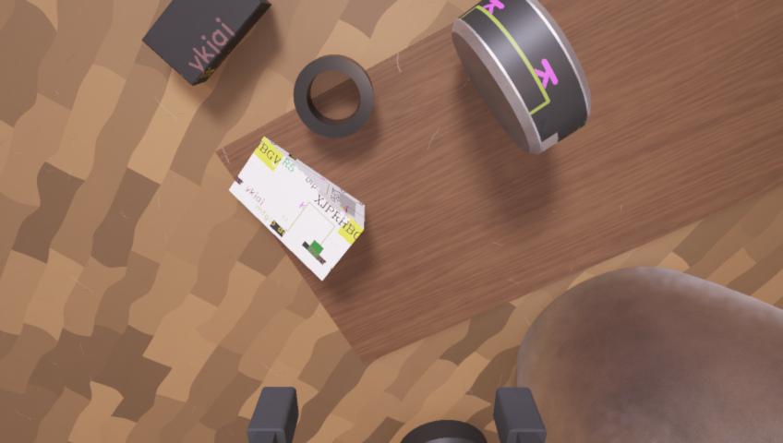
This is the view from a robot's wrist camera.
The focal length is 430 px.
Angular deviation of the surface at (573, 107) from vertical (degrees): 65
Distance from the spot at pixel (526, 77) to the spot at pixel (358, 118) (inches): 4.2
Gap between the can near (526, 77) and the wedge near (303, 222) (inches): 4.1
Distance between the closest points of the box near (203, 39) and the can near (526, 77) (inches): 4.1
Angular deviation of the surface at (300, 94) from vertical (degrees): 90
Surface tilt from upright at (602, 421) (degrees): 7
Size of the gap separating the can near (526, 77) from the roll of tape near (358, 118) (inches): 2.1
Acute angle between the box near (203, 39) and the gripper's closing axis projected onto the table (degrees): 43
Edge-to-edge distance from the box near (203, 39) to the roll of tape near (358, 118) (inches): 1.5
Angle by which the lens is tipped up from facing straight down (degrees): 24
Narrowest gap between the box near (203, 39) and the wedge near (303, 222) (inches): 1.9
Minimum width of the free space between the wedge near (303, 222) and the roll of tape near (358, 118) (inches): 1.1
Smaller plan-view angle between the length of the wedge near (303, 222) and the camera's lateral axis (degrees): 38
